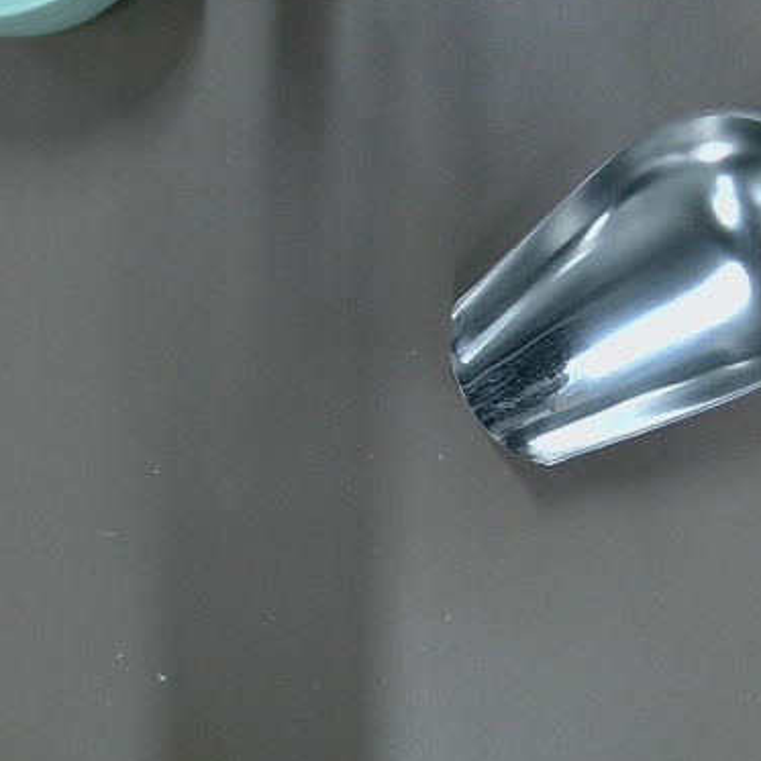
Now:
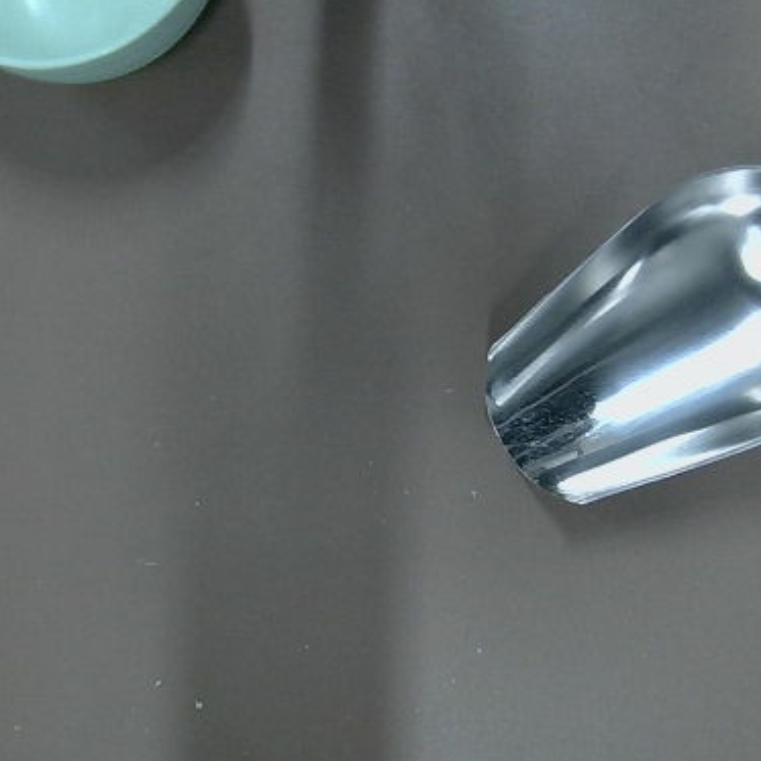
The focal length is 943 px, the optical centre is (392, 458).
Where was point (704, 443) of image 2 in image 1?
[675, 400]
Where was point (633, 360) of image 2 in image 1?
[602, 315]
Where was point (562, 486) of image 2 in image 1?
[530, 447]
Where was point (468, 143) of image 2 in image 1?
[430, 95]
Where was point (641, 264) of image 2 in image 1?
[609, 214]
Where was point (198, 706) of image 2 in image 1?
[162, 679]
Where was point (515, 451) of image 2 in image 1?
[481, 413]
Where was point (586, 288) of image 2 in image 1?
[553, 241]
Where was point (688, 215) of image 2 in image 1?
[657, 163]
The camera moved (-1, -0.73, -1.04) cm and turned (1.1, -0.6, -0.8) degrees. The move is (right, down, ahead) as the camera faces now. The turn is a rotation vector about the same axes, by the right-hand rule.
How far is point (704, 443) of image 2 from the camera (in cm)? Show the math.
In image 1: (675, 400)
Lens distortion: small
Corrected for the turn = (675, 400) rotated by (-1.1, 0.6, 0.8) degrees = (686, 422)
Shift in y = 422 − 443 = -21 px
Pixels from centre = 422 − 458 = -36 px
Depth = (focal length × move down − pixels from centre × move ahead) / shift = (943 × (-0.73) − (-36) × (-1.04)) / (-21) = (-688.39 − 37.44) / (-21) = -725.83 / (-21) = 34.6 cm
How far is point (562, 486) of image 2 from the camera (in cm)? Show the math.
In image 1: (530, 447)
Lens distortion: small
Corrected for the turn = (530, 447) rotated by (-1.1, 0.6, 0.8) degrees = (540, 467)
Shift in x = 540 − 562 = -22 px
Pixels from centre = 540 − 392 = 148 px
Depth = (focal length × move right − pixels from centre × move ahead) / shift = (943 × (-1) − 148 × (-1.04)) / (-22) = (-943 − (-153.92)) / (-22) = -789.08 / (-22) = 35.9 cm
